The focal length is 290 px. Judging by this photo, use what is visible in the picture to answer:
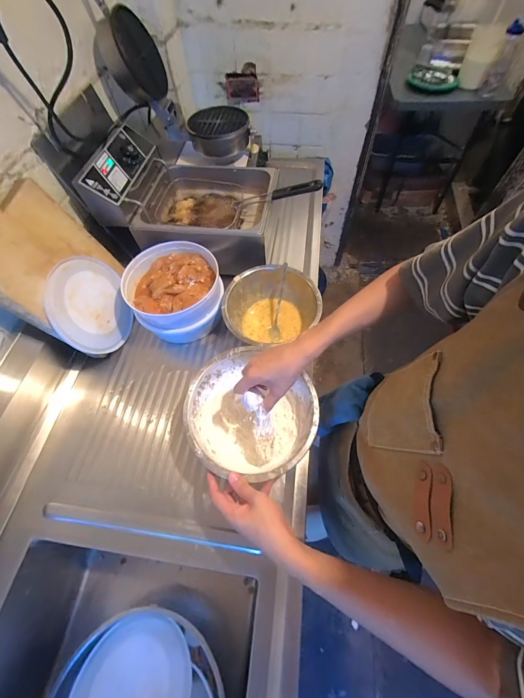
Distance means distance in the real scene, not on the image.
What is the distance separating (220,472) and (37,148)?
725 millimetres

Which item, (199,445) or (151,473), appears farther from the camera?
(151,473)

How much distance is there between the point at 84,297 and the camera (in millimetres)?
609

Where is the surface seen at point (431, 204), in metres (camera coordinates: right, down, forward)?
(1.256, -1.076, 2.056)

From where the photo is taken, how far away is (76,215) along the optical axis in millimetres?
677

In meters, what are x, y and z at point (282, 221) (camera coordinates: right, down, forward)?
(0.059, -0.374, 0.819)

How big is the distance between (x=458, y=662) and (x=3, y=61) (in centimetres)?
103.1

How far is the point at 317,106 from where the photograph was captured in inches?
38.14

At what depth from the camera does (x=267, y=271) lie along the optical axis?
26.44 inches

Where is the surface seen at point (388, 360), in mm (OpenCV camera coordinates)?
(670, 51, 1535)

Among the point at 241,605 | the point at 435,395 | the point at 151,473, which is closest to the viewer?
the point at 435,395

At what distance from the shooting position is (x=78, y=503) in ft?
1.85

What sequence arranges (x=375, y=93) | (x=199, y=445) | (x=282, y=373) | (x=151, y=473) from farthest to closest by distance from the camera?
1. (x=375, y=93)
2. (x=151, y=473)
3. (x=199, y=445)
4. (x=282, y=373)

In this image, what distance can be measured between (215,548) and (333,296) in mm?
1450

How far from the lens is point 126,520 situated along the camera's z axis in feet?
1.78

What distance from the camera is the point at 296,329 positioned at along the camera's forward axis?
2.308 feet

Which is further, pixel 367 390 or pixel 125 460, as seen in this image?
pixel 125 460

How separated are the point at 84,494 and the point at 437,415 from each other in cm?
61.2

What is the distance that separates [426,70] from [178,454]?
2.26m

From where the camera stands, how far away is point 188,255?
678mm

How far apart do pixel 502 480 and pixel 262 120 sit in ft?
4.21

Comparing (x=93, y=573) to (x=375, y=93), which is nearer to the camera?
(x=93, y=573)

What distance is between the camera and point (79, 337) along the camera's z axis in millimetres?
595
